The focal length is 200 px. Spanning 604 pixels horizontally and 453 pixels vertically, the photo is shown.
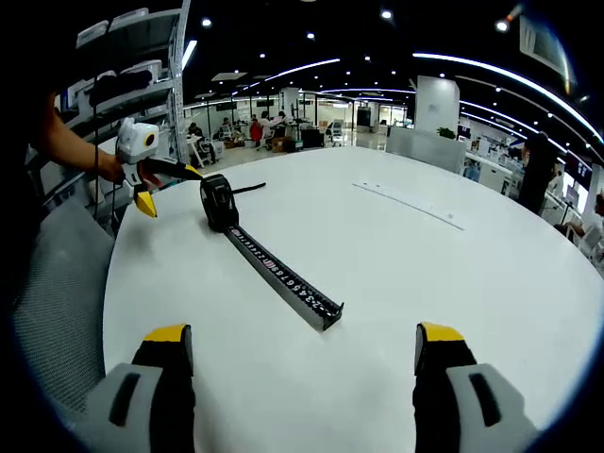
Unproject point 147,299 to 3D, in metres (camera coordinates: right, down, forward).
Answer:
(-0.202, 0.085, 0.186)

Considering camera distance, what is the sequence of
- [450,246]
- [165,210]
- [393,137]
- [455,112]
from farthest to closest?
[455,112], [393,137], [165,210], [450,246]

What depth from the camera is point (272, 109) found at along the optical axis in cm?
561.4

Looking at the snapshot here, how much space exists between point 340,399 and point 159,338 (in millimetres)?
135

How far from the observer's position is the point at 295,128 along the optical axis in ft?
15.516

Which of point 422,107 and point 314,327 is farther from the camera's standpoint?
point 422,107

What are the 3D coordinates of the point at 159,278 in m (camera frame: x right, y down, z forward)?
(-0.203, 0.063, 0.219)

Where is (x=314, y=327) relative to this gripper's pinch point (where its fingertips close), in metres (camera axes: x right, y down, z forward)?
(0.005, 0.027, 0.050)

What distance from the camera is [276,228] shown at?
322 millimetres

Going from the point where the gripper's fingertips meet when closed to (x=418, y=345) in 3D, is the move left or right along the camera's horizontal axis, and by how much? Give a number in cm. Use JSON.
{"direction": "right", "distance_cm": 5.9}

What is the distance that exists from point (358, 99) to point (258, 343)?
7078 millimetres

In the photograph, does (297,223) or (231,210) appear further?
(297,223)

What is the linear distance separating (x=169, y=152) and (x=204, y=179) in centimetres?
115.4

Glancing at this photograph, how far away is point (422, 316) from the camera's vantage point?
17.4 centimetres

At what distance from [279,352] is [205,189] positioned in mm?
265

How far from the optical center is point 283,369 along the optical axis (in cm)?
13.9

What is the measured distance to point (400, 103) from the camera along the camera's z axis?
4.924 metres

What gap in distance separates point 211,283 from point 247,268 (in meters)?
0.051

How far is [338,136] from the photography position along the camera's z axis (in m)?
5.031

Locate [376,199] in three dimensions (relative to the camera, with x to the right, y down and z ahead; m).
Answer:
(0.157, -0.075, 0.421)

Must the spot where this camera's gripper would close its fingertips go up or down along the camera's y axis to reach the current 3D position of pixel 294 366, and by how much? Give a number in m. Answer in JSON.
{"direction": "down", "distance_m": 0.051}

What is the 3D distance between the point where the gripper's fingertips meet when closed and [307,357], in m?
0.051

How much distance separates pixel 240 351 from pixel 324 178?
47.6 cm

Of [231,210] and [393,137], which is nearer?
[231,210]

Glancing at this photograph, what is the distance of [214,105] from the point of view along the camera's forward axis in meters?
4.986

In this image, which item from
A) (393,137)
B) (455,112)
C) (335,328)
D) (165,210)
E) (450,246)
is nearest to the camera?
(335,328)

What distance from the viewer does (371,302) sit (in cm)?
19.7
